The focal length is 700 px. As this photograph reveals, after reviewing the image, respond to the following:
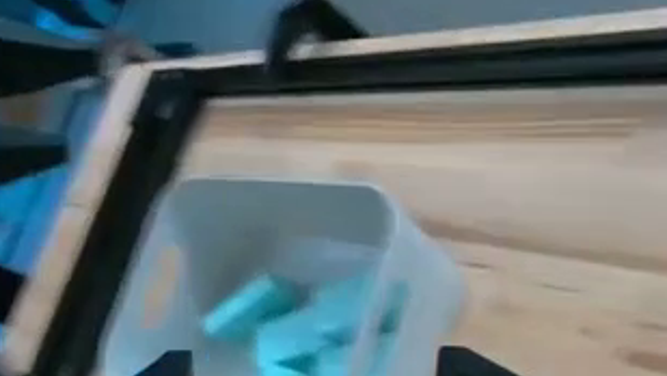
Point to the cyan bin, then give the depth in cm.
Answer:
(288, 333), 43.0 cm

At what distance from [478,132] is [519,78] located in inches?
1.47

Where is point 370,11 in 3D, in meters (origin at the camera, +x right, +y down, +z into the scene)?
(0.092, -0.474, 1.986)

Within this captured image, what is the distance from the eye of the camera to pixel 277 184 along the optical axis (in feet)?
1.306

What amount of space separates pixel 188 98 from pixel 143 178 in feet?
0.271

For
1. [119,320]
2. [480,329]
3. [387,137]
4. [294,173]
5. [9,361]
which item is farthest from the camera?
[9,361]

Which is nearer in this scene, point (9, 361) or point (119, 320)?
point (119, 320)

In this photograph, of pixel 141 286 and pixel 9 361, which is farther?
pixel 9 361

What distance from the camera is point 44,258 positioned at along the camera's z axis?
70.4 centimetres

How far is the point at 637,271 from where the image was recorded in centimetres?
33.8

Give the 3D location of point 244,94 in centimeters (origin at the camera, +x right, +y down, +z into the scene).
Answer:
(-7.6, -7.8, 59.6)

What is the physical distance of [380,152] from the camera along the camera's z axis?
471 millimetres

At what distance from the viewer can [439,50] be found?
0.456 meters

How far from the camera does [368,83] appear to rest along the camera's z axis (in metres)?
0.495

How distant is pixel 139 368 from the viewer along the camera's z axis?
0.441 m

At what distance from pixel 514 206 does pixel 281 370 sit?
0.159 metres

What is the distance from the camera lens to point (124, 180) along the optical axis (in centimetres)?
64.4

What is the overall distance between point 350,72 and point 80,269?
31.3 centimetres
